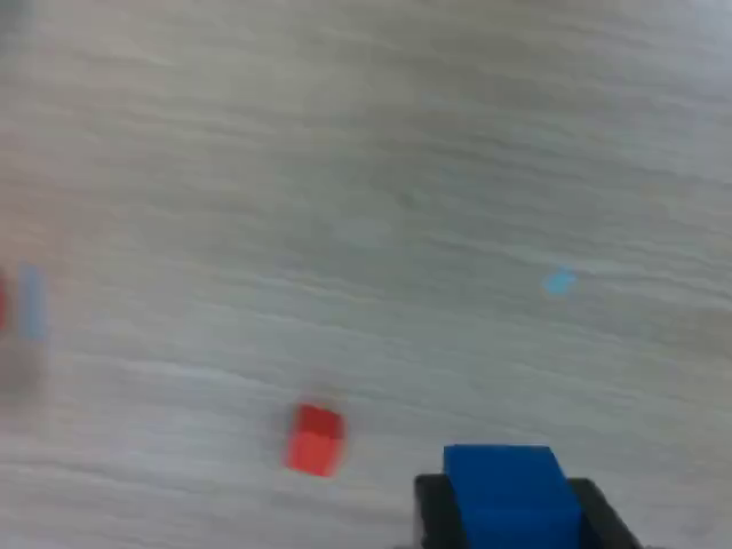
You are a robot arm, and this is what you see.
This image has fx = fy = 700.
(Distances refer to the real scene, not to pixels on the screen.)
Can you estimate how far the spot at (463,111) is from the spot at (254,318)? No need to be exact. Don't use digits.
One hundred forty-nine millimetres
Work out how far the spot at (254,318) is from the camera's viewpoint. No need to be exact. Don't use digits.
Three hundred sixty-six millimetres
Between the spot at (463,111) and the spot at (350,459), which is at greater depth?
The spot at (350,459)
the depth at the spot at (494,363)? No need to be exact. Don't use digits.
Three hundred seventy-two millimetres
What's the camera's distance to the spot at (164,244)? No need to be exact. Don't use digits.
Three hundred fifty millimetres
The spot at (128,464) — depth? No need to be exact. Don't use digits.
Four hundred six millimetres
